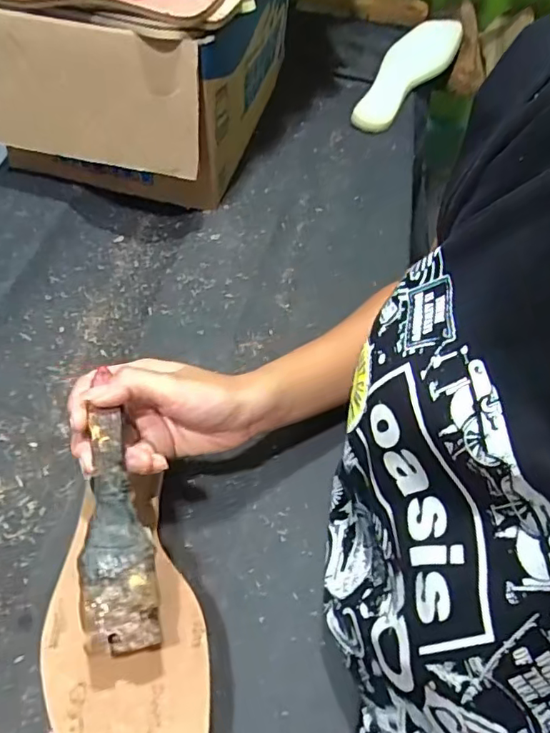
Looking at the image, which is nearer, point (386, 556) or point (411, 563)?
point (411, 563)

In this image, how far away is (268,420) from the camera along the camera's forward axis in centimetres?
38.0

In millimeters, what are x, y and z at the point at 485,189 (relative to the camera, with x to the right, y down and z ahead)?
(99, -83, 265)

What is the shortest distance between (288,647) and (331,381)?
178 mm

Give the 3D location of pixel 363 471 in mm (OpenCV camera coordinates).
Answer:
(48, 57, 305)

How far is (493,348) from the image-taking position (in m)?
0.243

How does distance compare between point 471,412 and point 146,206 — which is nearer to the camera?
point 471,412

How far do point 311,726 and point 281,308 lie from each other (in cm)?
33.6

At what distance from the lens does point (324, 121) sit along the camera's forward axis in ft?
2.319

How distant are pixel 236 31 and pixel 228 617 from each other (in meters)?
0.474

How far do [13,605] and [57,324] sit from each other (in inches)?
10.19

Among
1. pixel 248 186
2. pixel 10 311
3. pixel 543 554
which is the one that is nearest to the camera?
pixel 543 554

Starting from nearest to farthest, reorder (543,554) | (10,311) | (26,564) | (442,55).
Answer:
(543,554), (26,564), (10,311), (442,55)

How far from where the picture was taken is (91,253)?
0.598 meters

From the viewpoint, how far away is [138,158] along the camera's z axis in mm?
533

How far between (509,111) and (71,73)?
0.392 m

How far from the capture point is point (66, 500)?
422 mm

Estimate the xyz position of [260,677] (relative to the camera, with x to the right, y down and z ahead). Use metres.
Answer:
(-0.009, 0.196, 0.357)

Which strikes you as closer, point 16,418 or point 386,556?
point 386,556

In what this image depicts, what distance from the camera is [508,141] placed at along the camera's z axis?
258 mm

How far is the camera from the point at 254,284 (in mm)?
551

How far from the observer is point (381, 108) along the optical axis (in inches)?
28.05

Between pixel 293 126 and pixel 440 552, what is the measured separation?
58.5 centimetres
